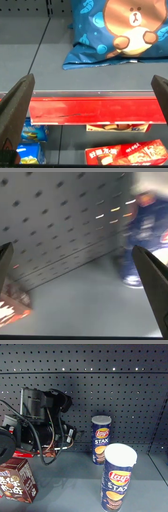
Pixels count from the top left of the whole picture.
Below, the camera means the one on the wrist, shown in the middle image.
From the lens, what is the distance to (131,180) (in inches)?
7.89

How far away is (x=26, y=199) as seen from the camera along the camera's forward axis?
150mm

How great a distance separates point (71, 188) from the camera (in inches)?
6.56

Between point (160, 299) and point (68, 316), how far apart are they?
203mm

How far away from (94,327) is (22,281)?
0.477ft

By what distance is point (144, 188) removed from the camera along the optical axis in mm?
148

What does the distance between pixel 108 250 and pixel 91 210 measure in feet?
0.405

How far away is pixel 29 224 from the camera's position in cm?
17.5

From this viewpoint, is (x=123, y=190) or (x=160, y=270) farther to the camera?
(x=123, y=190)

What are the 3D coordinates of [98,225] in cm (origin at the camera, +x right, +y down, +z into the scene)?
(2.1, -4.5, 24.0)

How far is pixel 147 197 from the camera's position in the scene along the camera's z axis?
0.155 m

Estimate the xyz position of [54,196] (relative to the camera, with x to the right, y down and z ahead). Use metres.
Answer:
(-0.032, -0.064, 0.164)

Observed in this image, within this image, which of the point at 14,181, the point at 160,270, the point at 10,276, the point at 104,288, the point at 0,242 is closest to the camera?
the point at 160,270

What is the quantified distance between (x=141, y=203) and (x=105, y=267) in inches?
6.50

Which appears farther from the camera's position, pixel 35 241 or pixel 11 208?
pixel 35 241

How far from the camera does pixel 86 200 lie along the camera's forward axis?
19.0 centimetres

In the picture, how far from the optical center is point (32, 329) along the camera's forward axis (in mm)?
259
